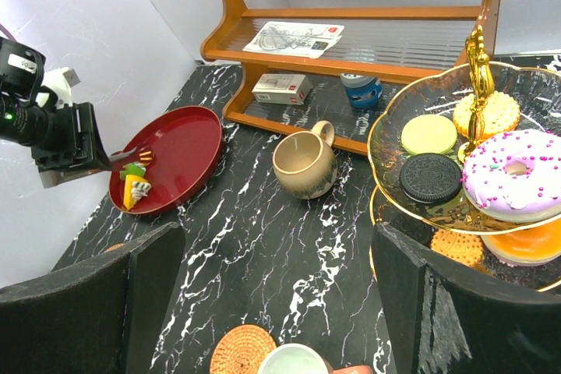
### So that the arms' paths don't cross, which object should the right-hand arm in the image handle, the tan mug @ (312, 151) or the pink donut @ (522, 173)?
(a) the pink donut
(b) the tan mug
a

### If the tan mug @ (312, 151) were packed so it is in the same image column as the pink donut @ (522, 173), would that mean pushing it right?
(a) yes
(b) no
a

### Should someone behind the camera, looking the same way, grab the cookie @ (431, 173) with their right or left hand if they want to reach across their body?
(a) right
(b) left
b

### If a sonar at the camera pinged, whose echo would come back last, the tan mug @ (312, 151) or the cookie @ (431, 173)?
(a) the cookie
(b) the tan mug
b

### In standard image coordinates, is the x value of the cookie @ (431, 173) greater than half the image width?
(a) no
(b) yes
b

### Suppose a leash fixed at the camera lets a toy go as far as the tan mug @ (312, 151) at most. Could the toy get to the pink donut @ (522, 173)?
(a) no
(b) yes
b

